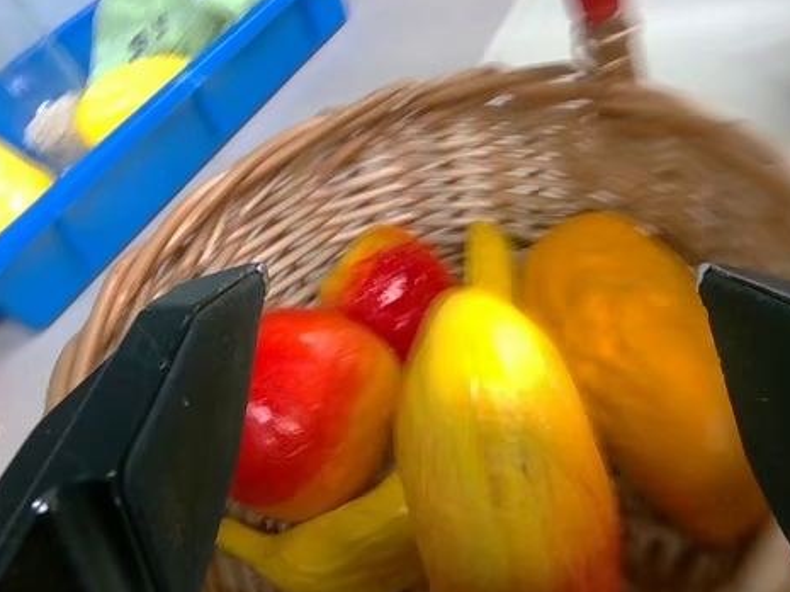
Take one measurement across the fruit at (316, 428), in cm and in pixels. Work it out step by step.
True size: about 6.3 cm
Edge pixels: (301, 519), (336, 312)
Apparent size = sqrt((336 - 301)^2 + (519 - 312)^2) = 210 px
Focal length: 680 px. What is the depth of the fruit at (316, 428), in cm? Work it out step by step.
Distance from the camera = focal length * true size / apparent size = 680 * 6.3 / 210 = 20.4 cm
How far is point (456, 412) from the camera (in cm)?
16.1
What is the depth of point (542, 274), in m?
0.215
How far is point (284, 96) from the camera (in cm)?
48.9
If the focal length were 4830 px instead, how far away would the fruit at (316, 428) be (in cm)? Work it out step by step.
Distance from the camera = focal length * true size / apparent size = 4830 * 6.3 / 210 = 144.9 cm
